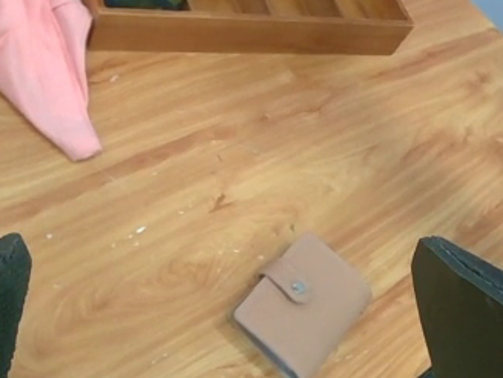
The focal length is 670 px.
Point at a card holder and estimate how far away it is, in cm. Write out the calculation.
Position in the image: (299, 311)
Opposite edges: (261, 271), (339, 340)
Span in pixels = √((339 - 261)² + (340 - 271)²) = 104 px
Physical span ≈ 7.8 cm
Distance from the camera = focal length · physical span / span in pixels = 670 · 7.8 / 104 = 50.2 cm
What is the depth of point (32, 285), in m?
0.47
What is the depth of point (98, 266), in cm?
48.9
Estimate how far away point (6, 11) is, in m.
0.57
